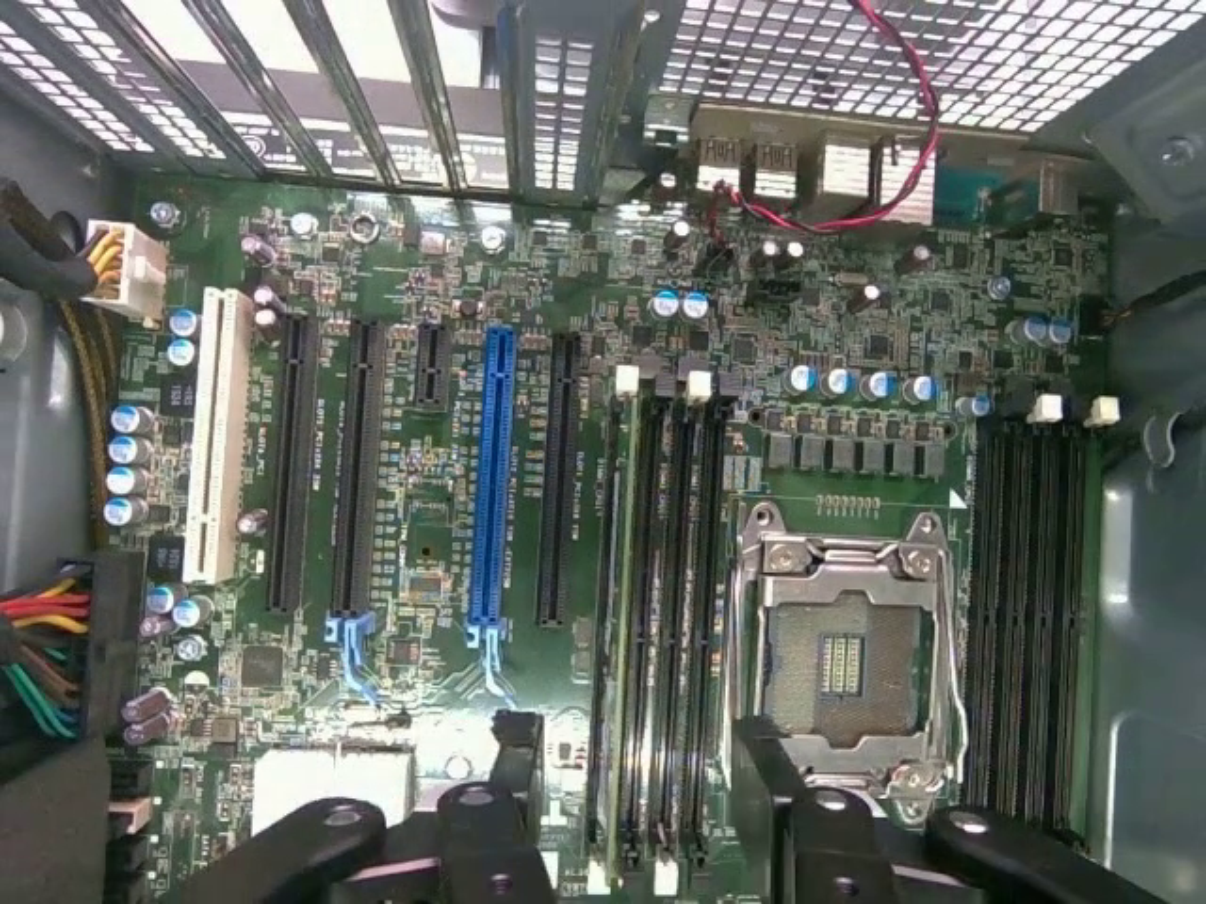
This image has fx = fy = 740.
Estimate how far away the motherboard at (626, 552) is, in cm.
23.5
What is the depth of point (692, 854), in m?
0.23
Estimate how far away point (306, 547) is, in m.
0.23
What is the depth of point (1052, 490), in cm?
24.6
